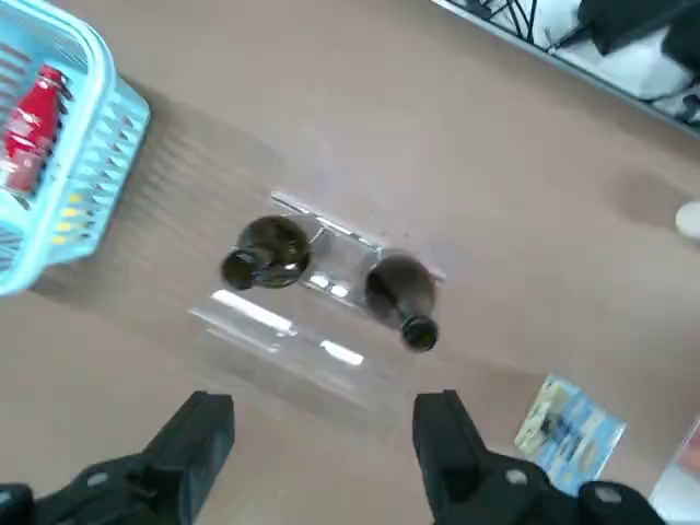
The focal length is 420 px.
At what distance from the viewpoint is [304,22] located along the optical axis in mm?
606

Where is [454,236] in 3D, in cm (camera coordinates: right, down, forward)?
(15.2, -4.6, 63.8)

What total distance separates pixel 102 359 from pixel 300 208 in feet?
1.274

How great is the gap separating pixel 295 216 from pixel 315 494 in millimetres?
447

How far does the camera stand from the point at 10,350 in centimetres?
65.0

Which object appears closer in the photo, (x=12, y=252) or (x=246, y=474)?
(x=12, y=252)

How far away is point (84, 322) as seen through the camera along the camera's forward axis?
647mm

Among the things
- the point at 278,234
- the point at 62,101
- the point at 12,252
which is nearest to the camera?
the point at 278,234

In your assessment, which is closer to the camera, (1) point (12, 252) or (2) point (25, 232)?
(1) point (12, 252)

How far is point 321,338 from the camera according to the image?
65.2 cm

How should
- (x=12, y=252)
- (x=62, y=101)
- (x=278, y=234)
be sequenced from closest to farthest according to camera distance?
(x=278, y=234) < (x=12, y=252) < (x=62, y=101)

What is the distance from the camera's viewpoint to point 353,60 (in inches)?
24.08

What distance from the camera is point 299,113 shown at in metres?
0.619

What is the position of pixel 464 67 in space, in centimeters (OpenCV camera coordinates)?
(16.2, -29.2, 61.3)

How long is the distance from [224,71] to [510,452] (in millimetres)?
731

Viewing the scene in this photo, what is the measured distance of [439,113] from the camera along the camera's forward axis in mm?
620

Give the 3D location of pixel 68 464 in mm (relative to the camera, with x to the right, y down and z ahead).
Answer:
(-455, 315, 670)

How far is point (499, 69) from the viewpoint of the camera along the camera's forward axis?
61.4 centimetres

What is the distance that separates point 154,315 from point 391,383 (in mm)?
379

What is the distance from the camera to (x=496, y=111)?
2.034 ft

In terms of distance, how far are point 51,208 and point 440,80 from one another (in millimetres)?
525

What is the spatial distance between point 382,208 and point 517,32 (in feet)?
1.057

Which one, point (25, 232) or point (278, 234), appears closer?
point (278, 234)
